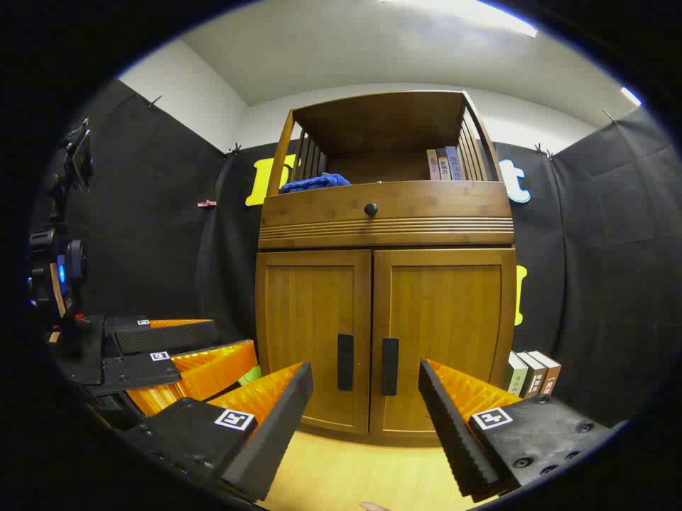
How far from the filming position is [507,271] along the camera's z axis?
340 mm

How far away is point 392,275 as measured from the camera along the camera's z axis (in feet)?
1.366

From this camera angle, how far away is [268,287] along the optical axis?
50.0 cm

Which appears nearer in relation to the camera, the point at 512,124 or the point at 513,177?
the point at 513,177

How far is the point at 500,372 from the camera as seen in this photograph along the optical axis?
1.026 ft

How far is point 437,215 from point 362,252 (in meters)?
0.169

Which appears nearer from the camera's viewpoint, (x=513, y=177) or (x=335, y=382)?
(x=335, y=382)

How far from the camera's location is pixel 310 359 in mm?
449

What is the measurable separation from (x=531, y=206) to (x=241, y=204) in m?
1.469

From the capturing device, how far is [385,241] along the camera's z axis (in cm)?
43.0

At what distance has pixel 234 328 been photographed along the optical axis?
0.978 metres

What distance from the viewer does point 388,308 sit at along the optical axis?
40.9cm

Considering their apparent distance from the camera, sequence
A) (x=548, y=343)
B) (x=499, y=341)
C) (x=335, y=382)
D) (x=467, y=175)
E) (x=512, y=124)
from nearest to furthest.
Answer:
(x=499, y=341)
(x=335, y=382)
(x=467, y=175)
(x=548, y=343)
(x=512, y=124)

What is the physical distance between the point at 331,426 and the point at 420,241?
0.543 meters

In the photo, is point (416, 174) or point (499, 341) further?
point (416, 174)

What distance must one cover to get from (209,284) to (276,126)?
1.678 m

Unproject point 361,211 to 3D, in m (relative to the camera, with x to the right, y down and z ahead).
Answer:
(0.041, -0.102, 0.461)

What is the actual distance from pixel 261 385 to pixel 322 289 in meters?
0.353

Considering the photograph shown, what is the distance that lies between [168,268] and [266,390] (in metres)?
1.022

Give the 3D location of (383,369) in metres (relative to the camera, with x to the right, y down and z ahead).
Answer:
(0.074, 0.237, 0.366)

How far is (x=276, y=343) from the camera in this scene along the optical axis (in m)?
0.478

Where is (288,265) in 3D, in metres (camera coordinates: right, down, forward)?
(-0.116, 0.023, 0.489)

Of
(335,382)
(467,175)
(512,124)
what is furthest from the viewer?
(512,124)
